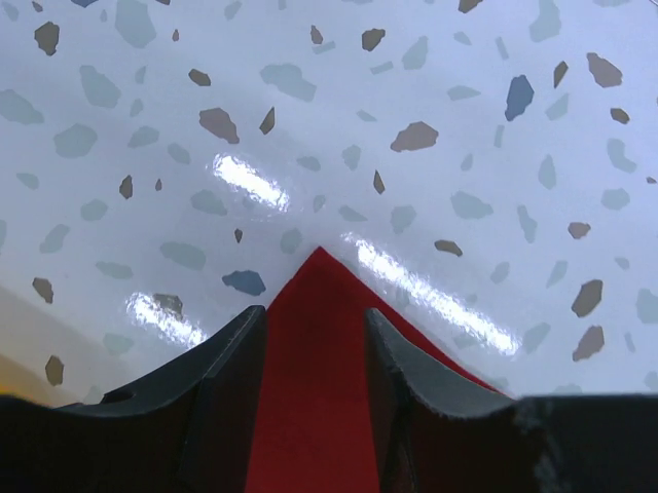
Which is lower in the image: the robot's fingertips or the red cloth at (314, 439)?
the red cloth at (314, 439)
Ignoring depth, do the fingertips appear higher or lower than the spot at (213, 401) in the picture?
higher
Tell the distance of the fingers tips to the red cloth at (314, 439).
approx 8 cm
